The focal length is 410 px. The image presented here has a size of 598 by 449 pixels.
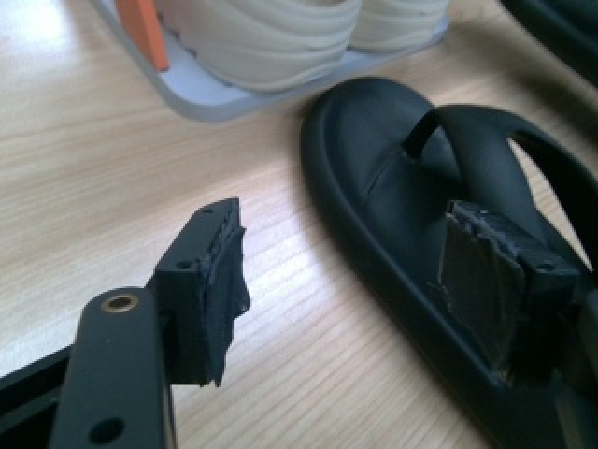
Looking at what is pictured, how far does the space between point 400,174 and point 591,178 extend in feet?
0.290

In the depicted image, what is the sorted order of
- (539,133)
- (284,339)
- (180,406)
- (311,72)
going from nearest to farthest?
(180,406) → (284,339) → (539,133) → (311,72)

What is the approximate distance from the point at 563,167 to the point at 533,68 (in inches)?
8.03

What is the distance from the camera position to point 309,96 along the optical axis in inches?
9.71

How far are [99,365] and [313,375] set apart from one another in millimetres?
120

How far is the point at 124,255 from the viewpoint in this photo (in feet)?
0.546

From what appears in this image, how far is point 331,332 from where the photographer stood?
0.175 meters

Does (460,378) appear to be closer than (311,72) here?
Yes

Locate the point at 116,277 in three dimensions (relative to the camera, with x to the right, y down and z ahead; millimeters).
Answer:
(-72, 21, 161)

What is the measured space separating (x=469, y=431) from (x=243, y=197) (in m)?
0.144

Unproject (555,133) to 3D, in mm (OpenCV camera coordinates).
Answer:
(197, -69, 306)

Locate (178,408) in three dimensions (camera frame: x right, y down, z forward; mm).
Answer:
(-43, 66, 144)

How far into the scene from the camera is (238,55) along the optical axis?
7.89 inches

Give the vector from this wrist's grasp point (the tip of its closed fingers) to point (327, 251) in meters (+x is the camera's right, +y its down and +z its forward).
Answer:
(0.003, 0.011, 0.084)

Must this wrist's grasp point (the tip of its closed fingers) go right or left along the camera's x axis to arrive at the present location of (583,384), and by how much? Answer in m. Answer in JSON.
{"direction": "right", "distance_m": 0.037}

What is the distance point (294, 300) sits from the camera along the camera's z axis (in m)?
0.178

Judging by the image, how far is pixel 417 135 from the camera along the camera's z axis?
0.214 meters

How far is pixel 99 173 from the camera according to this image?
182mm

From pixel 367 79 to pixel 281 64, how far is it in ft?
0.201

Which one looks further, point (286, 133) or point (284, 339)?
point (286, 133)

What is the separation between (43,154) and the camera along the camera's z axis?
178mm

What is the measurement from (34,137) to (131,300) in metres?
0.151

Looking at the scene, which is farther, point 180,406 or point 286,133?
point 286,133

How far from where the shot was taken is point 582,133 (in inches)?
12.48

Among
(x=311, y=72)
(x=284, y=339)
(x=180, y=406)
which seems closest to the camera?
(x=180, y=406)

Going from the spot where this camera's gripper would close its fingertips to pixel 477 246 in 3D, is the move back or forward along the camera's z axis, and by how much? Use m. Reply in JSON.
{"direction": "back", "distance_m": 0.020}

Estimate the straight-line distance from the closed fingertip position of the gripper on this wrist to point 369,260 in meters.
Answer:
0.072
